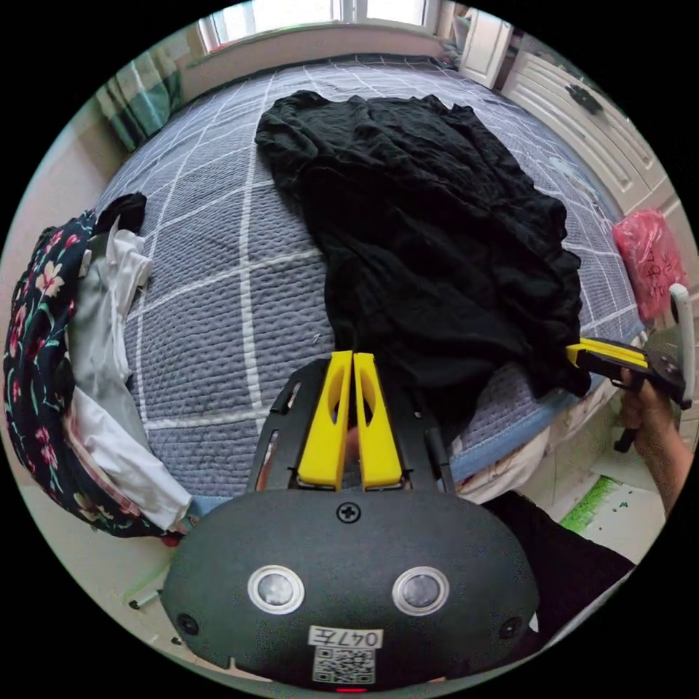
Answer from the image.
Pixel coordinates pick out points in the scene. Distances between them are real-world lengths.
- point (435, 378) distance from point (320, 227): 19.1 cm
- depth reading for point (435, 378): 16.6 cm
- point (501, 361) distance from viewpoint: 17.1 cm
- Euclidean distance point (501, 361) to point (320, 276): 20.2 cm
